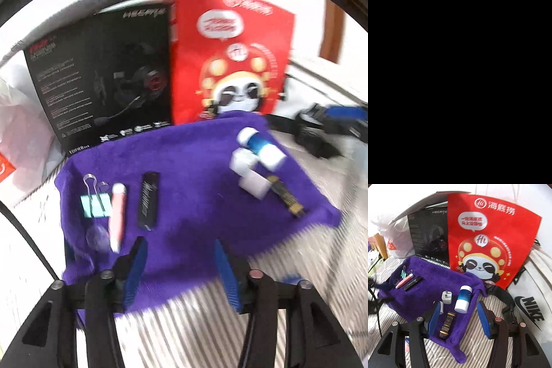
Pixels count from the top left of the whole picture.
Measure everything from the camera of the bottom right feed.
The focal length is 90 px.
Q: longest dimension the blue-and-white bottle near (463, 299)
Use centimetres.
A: The overall length of the blue-and-white bottle near (463, 299) works out to 8.2 centimetres.
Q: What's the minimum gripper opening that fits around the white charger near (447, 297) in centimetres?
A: The physical width of the white charger near (447, 297) comes out to 2.8 centimetres.
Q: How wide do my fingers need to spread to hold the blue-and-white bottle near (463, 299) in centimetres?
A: The blue-and-white bottle near (463, 299) has a width of 3.5 centimetres.
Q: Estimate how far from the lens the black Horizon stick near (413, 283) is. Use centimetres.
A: The z-distance from the camera to the black Horizon stick near (413, 283) is 28.1 centimetres.
